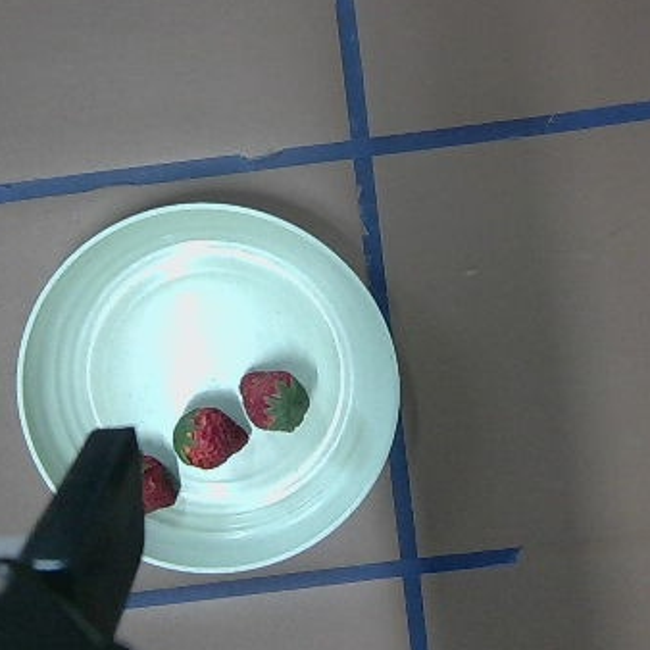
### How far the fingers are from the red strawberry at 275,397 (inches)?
12.0 in.

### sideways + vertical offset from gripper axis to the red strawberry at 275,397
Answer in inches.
Left 2.1 in, then down 4.2 in.

